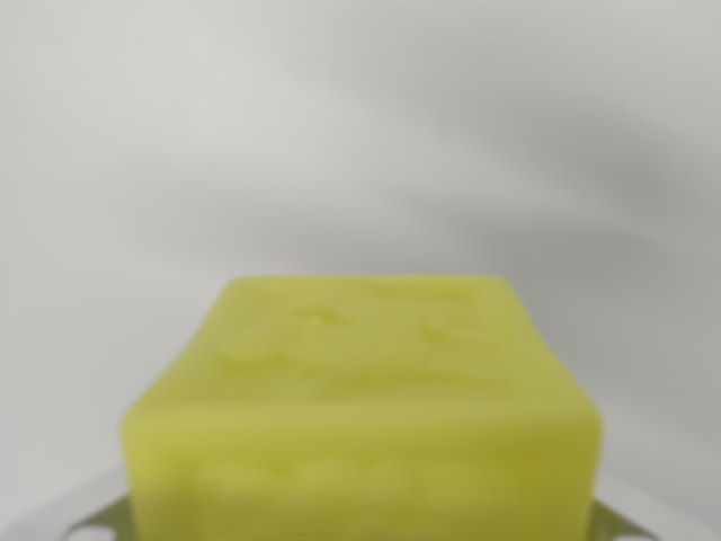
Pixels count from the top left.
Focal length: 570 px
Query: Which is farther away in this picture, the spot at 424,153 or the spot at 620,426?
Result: spot at 620,426
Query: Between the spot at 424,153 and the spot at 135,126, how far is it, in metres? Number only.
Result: 0.117
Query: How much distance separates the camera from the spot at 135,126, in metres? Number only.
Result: 0.231
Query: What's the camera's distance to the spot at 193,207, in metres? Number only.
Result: 0.241
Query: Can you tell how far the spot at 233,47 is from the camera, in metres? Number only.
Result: 0.223
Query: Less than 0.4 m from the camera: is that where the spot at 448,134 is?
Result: Yes
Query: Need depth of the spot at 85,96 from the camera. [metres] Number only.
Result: 0.228
